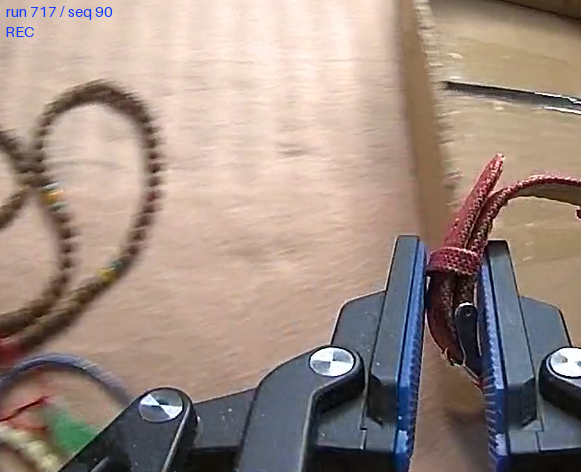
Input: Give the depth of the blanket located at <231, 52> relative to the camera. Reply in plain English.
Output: 276 mm, roughly.
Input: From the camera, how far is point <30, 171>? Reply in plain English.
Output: It's 233 mm away.
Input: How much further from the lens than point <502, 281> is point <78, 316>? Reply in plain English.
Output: Something like 117 mm.
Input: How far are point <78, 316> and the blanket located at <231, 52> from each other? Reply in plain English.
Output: It comes to 152 mm.
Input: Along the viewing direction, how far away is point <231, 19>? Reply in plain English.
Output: Looks like 285 mm.
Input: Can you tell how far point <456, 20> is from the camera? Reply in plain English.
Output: 303 mm.
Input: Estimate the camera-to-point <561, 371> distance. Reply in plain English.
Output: It's 76 mm away.
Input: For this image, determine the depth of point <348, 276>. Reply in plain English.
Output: It's roughly 243 mm from the lens.
